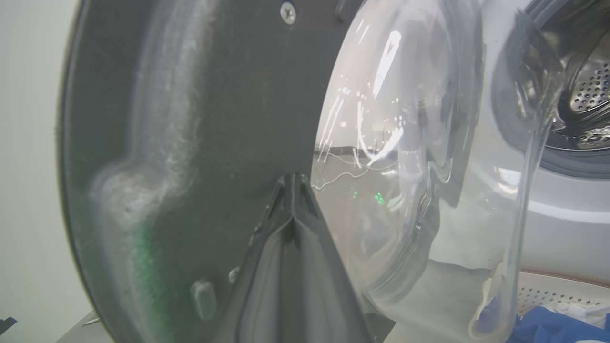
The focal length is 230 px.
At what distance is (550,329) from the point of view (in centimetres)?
38.0

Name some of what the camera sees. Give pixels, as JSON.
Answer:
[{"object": "glass", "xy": [405, 143]}]

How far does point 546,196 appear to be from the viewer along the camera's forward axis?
1.334 ft

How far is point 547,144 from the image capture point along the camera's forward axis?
0.379 meters

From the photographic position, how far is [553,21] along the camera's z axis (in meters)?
0.304

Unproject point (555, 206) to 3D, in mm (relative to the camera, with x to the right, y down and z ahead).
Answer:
(466, 78, 405)

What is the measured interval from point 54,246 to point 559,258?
1.127m

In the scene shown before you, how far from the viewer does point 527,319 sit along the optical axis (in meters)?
0.428

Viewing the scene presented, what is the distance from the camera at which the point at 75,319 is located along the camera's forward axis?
0.633m

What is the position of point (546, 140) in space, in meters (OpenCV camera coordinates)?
(0.412, -0.041, 0.374)

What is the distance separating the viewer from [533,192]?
16.33 inches

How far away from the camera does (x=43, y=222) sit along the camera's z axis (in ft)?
1.678
